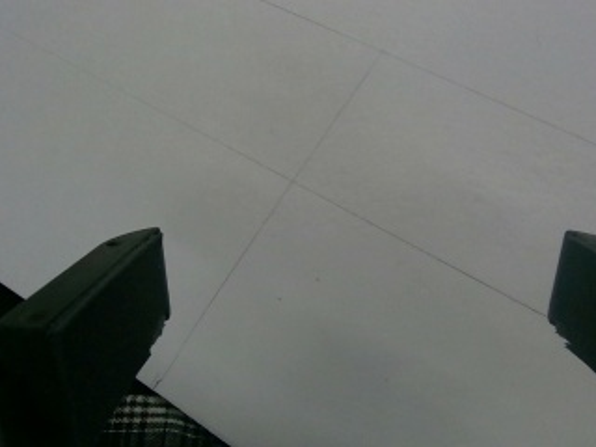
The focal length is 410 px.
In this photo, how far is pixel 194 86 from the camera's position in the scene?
0.734ft

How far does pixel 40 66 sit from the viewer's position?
23.6cm

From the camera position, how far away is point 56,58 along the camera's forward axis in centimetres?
23.7

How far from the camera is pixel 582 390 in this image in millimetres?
158

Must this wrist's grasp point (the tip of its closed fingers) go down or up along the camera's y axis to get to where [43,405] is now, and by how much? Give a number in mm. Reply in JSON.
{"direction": "down", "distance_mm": 20}

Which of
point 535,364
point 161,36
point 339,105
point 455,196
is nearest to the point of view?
point 535,364

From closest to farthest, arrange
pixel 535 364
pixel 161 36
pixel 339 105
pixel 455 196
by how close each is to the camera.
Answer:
pixel 535 364 < pixel 455 196 < pixel 339 105 < pixel 161 36

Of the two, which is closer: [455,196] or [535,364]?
[535,364]

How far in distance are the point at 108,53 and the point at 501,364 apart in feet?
0.848

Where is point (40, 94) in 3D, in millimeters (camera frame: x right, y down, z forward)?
(-141, -71, 229)

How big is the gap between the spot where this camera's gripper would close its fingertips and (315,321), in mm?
75

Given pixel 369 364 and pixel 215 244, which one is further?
pixel 215 244

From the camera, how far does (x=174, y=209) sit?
0.655 feet

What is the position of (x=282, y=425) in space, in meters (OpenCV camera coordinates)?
(-0.006, 0.082, 0.164)

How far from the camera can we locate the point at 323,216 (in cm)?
19.3

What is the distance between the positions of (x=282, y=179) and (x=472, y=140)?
0.322 feet

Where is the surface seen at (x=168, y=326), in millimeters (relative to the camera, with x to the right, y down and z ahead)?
(-56, 45, 179)

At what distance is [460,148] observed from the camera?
7.84 inches

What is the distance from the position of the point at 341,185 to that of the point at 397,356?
8.3 cm

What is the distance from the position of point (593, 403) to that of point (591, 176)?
0.342 ft

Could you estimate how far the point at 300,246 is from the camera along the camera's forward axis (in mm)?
189

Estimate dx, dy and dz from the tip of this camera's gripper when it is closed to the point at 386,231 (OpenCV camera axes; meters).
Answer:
(0.027, -0.002, 0.076)

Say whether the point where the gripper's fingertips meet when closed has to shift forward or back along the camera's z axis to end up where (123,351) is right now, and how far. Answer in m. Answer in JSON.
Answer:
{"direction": "back", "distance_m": 0.035}

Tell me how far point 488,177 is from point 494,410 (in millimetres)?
105

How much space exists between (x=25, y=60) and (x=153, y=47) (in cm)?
7.4

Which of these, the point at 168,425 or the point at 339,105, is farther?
the point at 339,105

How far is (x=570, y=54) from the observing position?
0.214 m
